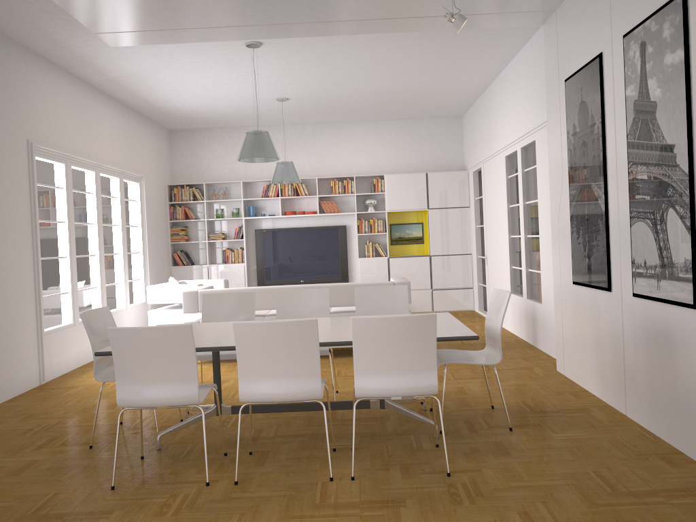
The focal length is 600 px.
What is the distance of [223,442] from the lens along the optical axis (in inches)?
152

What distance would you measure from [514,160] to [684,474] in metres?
5.10

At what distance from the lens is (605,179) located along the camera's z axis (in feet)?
14.7

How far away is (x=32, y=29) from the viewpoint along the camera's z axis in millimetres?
5770

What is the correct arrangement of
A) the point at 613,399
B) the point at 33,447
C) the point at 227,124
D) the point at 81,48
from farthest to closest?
the point at 227,124 → the point at 81,48 → the point at 613,399 → the point at 33,447

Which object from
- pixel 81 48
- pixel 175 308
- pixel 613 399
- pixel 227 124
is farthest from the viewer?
pixel 227 124

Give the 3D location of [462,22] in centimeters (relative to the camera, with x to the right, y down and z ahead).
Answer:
(90, -178, 476)

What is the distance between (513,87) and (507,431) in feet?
15.8

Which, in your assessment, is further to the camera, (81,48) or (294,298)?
(81,48)

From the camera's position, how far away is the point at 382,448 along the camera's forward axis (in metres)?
3.89

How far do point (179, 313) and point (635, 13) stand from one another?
256 inches

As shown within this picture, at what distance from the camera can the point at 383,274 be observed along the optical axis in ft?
35.0

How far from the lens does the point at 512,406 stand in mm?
4699

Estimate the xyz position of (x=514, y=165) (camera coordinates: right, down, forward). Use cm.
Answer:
(215, -107, 778)

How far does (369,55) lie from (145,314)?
17.2ft

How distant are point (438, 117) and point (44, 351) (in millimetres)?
7567

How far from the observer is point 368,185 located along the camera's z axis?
1095cm

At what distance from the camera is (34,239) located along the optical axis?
20.3ft

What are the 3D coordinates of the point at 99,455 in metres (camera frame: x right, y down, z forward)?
(-1.65, 1.37, 4.00)

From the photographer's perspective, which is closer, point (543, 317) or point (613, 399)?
point (613, 399)

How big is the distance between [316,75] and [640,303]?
518 cm

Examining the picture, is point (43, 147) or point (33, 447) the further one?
point (43, 147)

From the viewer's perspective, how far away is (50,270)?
662 centimetres
